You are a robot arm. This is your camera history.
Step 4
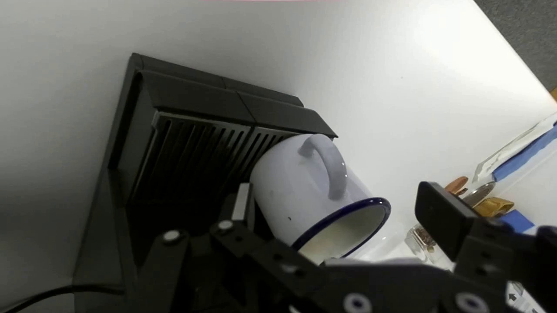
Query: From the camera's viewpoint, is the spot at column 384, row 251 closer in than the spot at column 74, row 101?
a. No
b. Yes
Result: a
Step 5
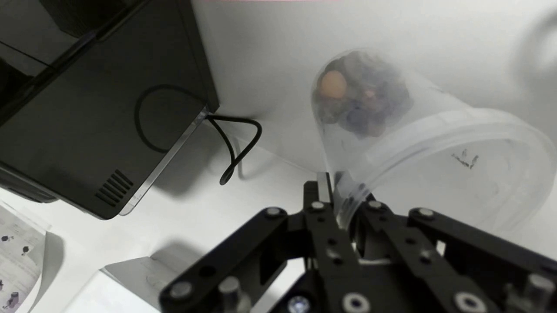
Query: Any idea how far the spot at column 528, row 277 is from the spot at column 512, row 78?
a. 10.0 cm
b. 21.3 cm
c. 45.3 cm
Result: b
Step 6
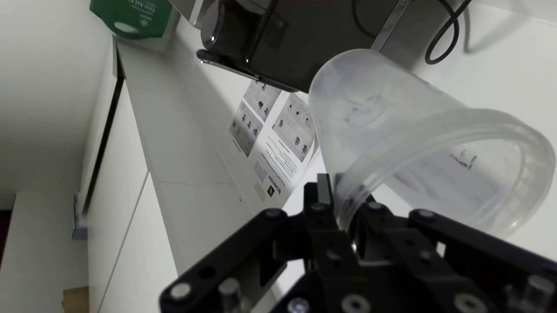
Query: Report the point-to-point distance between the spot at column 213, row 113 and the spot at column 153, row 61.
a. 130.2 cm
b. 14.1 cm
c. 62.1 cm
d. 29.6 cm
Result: c
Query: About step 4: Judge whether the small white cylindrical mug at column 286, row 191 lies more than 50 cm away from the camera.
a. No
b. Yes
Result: a
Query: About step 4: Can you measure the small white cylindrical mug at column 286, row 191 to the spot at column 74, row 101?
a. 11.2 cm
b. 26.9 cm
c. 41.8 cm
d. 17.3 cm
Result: d
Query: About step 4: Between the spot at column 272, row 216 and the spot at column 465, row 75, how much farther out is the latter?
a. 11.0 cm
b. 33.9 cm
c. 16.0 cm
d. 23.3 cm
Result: d
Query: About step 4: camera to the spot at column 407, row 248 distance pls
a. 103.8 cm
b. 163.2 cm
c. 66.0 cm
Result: a
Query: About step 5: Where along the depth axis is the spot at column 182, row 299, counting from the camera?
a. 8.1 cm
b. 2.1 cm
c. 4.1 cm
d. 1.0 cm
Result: a
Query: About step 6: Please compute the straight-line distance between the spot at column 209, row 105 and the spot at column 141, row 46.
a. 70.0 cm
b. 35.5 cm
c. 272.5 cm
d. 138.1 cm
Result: a
